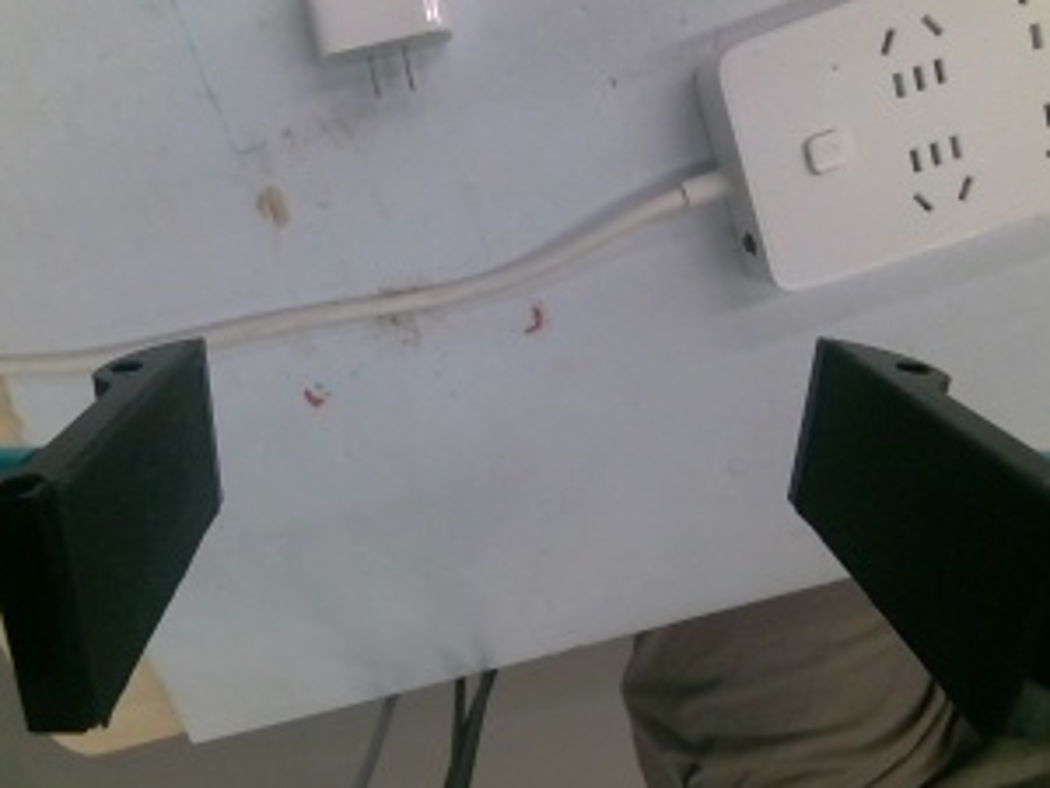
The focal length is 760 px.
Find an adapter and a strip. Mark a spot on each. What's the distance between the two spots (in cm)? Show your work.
Adapter: pixel (379, 1), depth ≈ 26.6 cm
Strip: pixel (950, 113), depth ≈ 24.4 cm
Difference in the image plane ≈ 19.2 cm
Depth difference = 26.6 − 24.4 = 2.2 cm
Distance = √(difference in the image plane² + depth difference²) = √(19.2² + 2.2²) = 19.3 cm
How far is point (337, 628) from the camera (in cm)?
34.5
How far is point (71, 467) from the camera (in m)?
0.071
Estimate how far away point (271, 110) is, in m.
0.290
